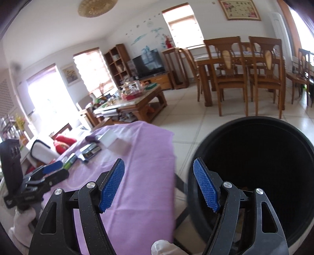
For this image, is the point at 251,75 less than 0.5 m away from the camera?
No.
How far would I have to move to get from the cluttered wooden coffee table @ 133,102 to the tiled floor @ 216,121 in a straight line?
1.17 m.
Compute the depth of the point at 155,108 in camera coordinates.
2.15 m.
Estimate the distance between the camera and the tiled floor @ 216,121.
1.41 m.
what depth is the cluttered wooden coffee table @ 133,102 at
1.71 m.
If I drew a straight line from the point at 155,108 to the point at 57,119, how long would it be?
2.82 m.
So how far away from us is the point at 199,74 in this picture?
1.55 m.
